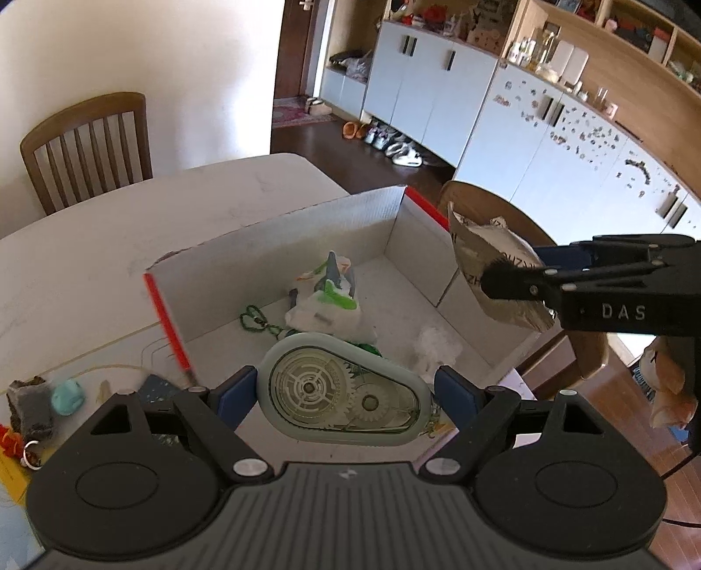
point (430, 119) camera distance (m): 1.82
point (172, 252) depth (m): 0.36
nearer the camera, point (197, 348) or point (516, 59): point (197, 348)
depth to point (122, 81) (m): 0.71
